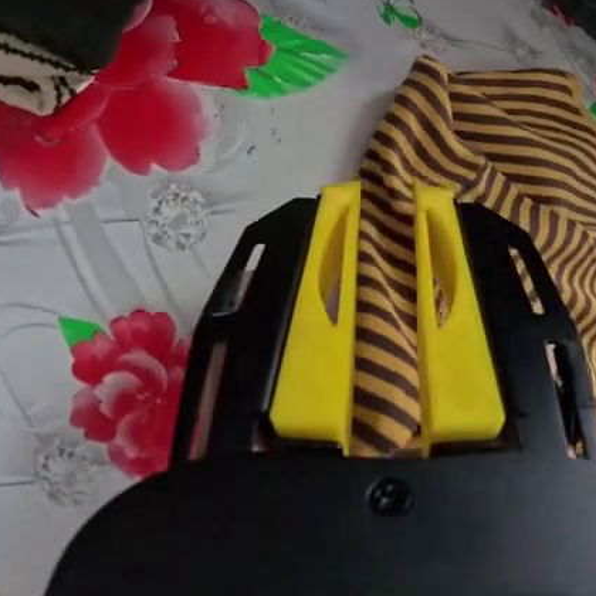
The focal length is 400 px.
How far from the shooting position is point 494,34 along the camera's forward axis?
10.47 inches

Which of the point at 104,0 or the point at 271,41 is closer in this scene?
the point at 104,0

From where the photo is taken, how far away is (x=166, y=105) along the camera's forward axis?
194 mm

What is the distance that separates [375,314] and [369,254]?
0.108ft

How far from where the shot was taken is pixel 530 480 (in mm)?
51

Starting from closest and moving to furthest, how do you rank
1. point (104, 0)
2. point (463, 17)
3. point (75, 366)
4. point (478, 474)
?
point (478, 474) < point (104, 0) < point (75, 366) < point (463, 17)

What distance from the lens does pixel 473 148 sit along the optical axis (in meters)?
0.227

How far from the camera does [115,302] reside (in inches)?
7.23

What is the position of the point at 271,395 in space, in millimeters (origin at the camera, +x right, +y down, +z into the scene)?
(-5, 18, 76)

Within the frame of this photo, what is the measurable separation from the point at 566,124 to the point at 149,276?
334 mm

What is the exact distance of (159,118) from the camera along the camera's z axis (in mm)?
193

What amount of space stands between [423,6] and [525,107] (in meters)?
0.120

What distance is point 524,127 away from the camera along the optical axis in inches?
9.16

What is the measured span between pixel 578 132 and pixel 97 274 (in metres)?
0.368

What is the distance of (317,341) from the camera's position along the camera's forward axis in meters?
0.082

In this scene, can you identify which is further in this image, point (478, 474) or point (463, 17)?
point (463, 17)

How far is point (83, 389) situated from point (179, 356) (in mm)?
49

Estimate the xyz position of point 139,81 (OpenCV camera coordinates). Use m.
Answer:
(-0.092, -0.109, 0.190)

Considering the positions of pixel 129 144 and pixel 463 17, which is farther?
pixel 463 17

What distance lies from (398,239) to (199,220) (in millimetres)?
102

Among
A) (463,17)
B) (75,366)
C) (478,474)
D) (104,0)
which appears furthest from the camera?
(463,17)

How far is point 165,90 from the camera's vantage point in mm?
194

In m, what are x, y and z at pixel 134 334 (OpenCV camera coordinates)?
(-0.076, 0.019, 0.185)
